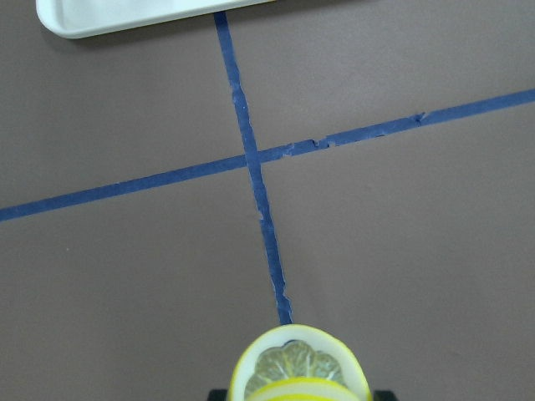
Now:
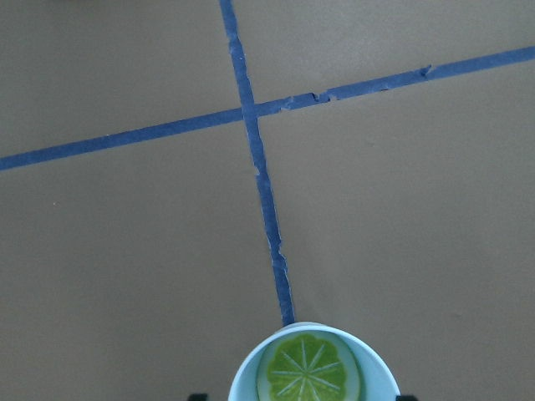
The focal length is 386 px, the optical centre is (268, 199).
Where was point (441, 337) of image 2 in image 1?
[442, 376]
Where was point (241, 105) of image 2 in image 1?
[244, 152]
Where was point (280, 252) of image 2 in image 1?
[284, 294]
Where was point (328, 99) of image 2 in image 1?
[328, 146]
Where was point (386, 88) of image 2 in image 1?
[382, 134]
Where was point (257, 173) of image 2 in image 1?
[261, 217]
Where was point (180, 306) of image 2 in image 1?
[188, 348]
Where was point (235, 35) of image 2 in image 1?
[238, 85]
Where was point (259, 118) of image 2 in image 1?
[262, 164]
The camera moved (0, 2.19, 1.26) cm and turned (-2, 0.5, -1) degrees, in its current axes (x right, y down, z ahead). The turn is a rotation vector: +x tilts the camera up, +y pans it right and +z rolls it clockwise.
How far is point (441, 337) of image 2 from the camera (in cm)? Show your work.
Match in image 1: (442, 376)
Lens distortion: small
Without the rotation = (442, 376) rotated by (2, -0.5, 1) degrees = (432, 362)
Shift in y = 362 - 337 = 25 px
Pixels from centre = 362 - 199 = 163 px
Depth = (focal length * move down - pixels from centre * move ahead) / shift = (386 * 2.19 - 163 * 1.26) / 25 = (845.34 - 205.38) / 25 = 639.96 / 25 = 25.6 cm
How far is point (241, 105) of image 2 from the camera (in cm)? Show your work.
Match in image 1: (244, 152)
Lens distortion: small
Without the rotation = (244, 152) rotated by (2, -0.5, 1) degrees = (241, 138)
Shift in y = 138 - 105 = 33 px
Pixels from centre = 138 - 199 = -61 px
Depth = (focal length * move down - pixels from centre * move ahead) / shift = (386 * 2.19 - (-61) * 1.26) / 33 = (845.34 - (-76.86)) / 33 = 922.2 / 33 = 27.9 cm
